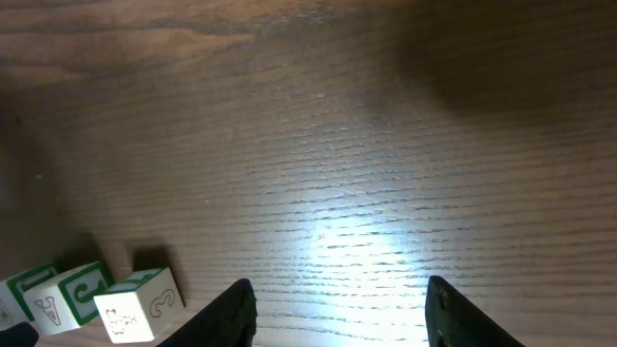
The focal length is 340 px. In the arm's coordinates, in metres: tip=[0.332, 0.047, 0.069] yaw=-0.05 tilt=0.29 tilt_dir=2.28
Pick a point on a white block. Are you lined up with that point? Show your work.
White block: pixel (32, 278)
Spot straight below the gripper: (367, 216)
Offset right in the picture ≈ -0.206 m
Offset up in the picture ≈ -0.051 m
Picture right, in the arm's axes = (cos(yaw), sin(yaw)) = (cos(-0.05), sin(-0.05)) = (0.999, -0.050)
Picture up, in the arm's axes = (-sin(yaw), cos(yaw)) = (0.050, 0.999)
Move = offset right × picture right + offset up × picture up = -0.206 × (0.999, -0.050) + (-0.051) × (0.050, 0.999) = (-0.208, -0.041) m
New position = tip + move = (0.332, 0.047) + (-0.208, -0.041) = (0.124, 0.006) m
Distance to move = √((-0.208)² + (-0.041)²) = 0.212 m
Lined up (within 0.02 m)? 0.212 ≥ 0.02, so no
